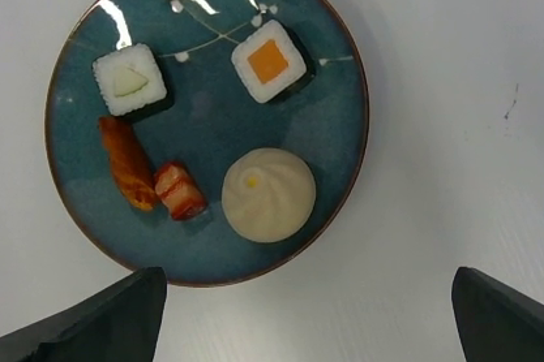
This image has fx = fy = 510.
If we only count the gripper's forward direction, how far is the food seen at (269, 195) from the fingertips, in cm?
11.6 cm

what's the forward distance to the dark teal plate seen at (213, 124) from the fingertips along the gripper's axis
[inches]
7.3 in

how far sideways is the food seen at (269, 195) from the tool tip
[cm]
2.3 cm to the left

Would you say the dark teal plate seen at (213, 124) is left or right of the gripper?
Left

